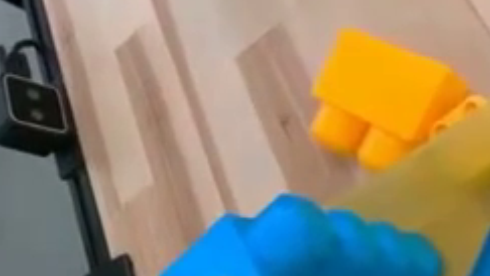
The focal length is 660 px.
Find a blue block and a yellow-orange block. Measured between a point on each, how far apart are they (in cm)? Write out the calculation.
Blue block: at (301, 268), depth ≈ 21.4 cm
Yellow-orange block: at (392, 87), depth ≈ 30.9 cm
Gap across the image ≈ 8.6 cm
Depth gap = 30.9 - 21.4 = 9.5 cm
Distance = √(gap across the image² + depth gap²) = √(8.6² + 9.5²) = 12.8 cm
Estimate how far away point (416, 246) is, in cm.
28.5
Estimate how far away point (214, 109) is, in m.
0.409
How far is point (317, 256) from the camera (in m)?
0.216
